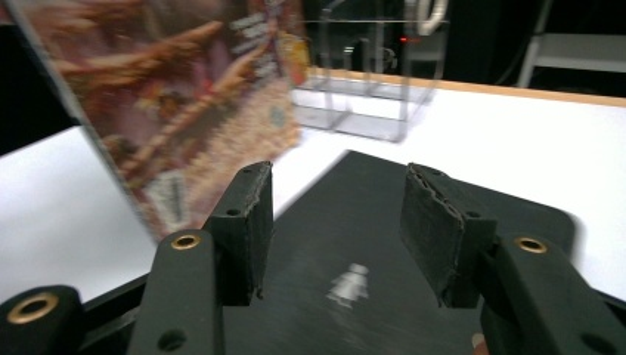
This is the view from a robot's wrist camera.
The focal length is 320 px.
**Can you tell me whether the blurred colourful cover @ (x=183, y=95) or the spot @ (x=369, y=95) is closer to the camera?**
Of the two, the blurred colourful cover @ (x=183, y=95) and the spot @ (x=369, y=95), the one nearest the camera is the blurred colourful cover.

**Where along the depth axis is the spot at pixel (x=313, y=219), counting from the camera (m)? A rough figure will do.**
Relative to the camera, the spot at pixel (x=313, y=219) sits at a depth of 0.19 m.

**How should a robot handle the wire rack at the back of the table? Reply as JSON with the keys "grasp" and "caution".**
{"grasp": "close the fingers around one of the wires of the frame", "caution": "keep it level and avoid bending or snagging the thin wires"}

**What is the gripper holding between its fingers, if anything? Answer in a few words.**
Nothing, the gripper looks empty.

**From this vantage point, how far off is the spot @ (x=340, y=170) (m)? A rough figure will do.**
The depth of the spot @ (x=340, y=170) is 0.23 m.

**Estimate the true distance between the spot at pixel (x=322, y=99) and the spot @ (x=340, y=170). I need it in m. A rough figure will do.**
The straight-line distance between the spot at pixel (x=322, y=99) and the spot @ (x=340, y=170) is 0.22 m.

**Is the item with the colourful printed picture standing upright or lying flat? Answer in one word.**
Upright

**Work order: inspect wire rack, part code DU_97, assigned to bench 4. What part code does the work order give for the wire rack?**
The part code for the wire rack is DU_97.

